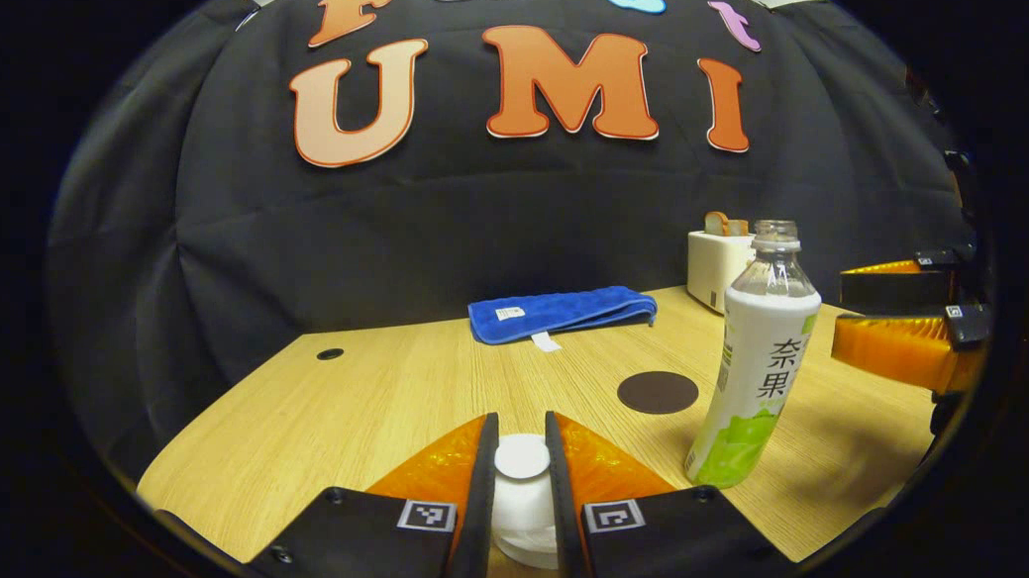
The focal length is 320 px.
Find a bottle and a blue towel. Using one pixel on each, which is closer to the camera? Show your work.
Bottle: pixel (735, 418), depth ≈ 14.2 cm
Blue towel: pixel (505, 319), depth ≈ 59.0 cm
Depths: 14.2 < 59.0
Closer to the camera: bottle
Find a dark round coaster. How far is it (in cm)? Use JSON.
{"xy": [656, 393], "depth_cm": 32.8}
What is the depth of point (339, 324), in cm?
62.8
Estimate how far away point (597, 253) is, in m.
0.637
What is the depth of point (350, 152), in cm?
50.5
